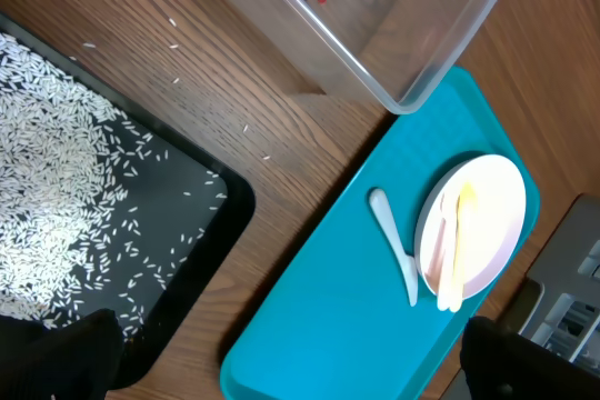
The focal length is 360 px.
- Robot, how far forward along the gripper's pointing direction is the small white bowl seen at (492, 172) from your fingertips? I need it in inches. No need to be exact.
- ~13 in
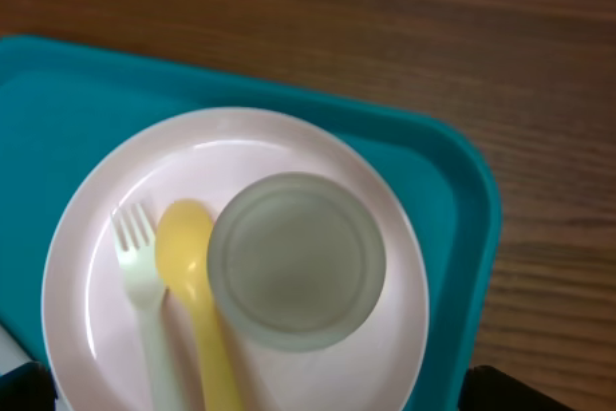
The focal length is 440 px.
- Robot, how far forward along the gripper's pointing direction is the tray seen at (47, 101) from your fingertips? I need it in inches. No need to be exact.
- ~7 in
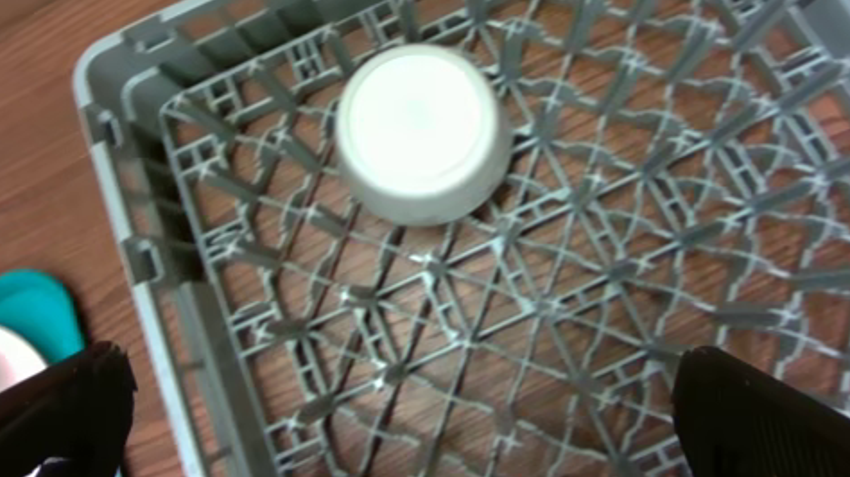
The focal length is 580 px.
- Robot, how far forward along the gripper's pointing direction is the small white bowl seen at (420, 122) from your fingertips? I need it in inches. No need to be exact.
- ~10 in
